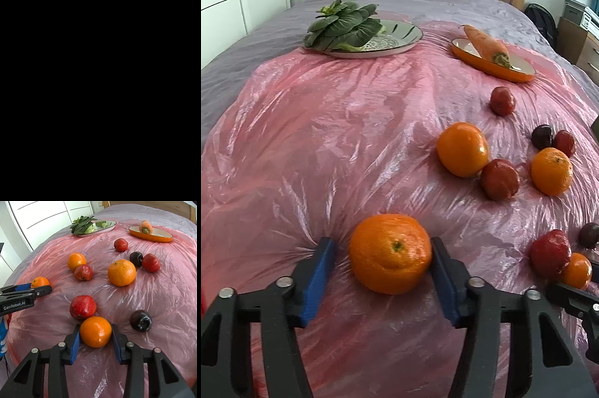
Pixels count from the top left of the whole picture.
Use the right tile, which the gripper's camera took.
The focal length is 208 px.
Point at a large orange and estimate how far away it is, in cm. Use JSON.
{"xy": [390, 258], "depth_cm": 8.8}
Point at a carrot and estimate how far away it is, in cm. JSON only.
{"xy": [493, 58], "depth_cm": 24.9}
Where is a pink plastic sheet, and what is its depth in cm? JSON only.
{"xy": [311, 149], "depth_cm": 14.2}
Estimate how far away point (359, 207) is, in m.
0.122
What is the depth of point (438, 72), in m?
0.223
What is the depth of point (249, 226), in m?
0.113
